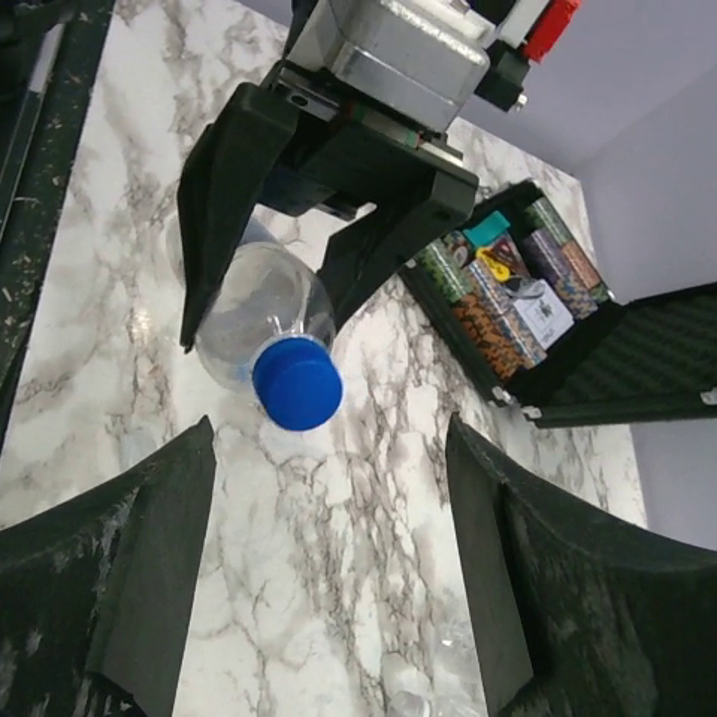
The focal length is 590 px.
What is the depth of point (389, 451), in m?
0.56
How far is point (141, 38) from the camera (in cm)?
57.7
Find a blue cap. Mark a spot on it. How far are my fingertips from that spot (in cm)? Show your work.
Where the fingertips would meet: pixel (329, 439), depth ~ 14.9 cm
Blue cap: pixel (298, 384), depth ~ 20.4 cm
Ahead = object depth - fingertip depth = 20.4 - 14.9 = 5.5 cm
Right of the fingertips ~ -1.3 cm
Down from the fingertips ~ -1.2 cm
Distance = sqrt(ahead**2 + right**2 + down**2) = sqrt(5.5**2 + (-1.3)**2 + (-1.2)**2) = 5.8 cm
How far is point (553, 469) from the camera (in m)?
0.67
